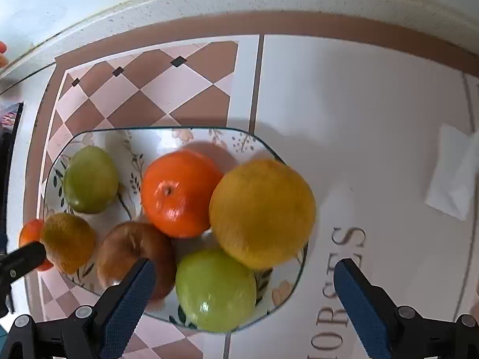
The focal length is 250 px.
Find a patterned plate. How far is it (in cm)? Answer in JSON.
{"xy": [131, 148], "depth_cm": 20.3}
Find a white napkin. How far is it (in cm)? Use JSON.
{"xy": [454, 191], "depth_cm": 14.9}
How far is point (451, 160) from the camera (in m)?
0.15
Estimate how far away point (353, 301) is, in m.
0.09
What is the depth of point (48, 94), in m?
0.26
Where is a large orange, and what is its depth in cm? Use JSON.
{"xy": [180, 181], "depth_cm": 15.1}
